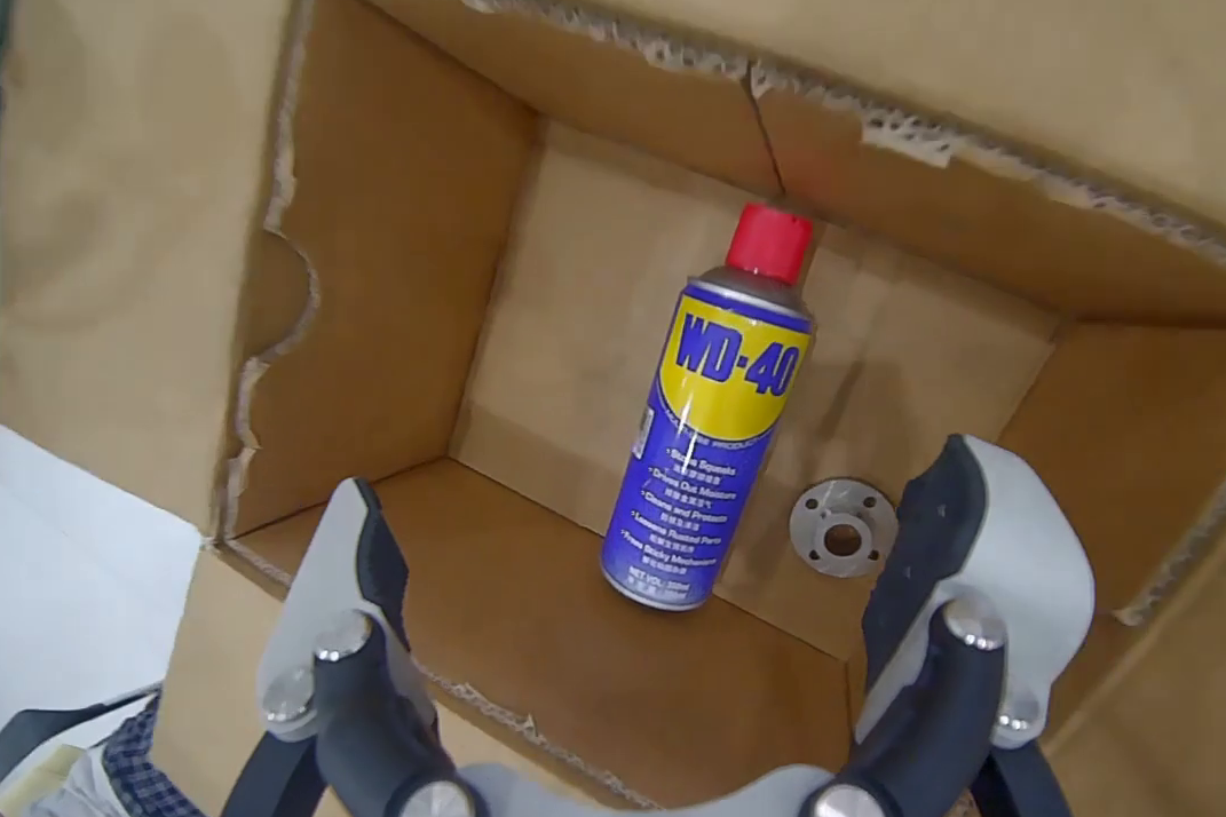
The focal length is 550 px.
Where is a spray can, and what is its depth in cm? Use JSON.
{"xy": [737, 342], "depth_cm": 23.3}
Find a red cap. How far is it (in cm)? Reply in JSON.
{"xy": [768, 245], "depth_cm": 23.9}
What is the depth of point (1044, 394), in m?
0.243
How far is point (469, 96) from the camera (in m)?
0.235
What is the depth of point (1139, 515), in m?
0.148
